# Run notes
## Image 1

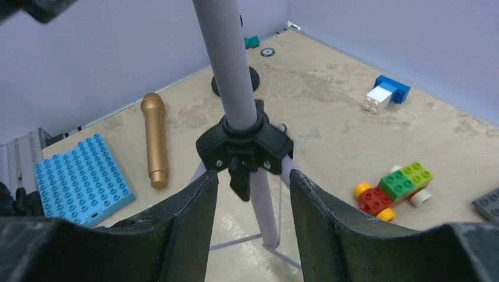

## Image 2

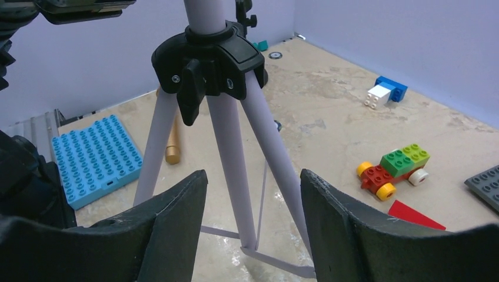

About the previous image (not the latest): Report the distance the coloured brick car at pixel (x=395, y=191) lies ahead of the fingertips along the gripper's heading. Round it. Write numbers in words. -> Eleven centimetres.
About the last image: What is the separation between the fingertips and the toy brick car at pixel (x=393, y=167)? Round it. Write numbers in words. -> Thirty-one centimetres.
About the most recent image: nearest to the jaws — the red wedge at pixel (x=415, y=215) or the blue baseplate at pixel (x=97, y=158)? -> The red wedge.
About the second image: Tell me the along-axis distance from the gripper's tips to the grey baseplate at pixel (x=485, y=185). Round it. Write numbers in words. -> Twelve centimetres.
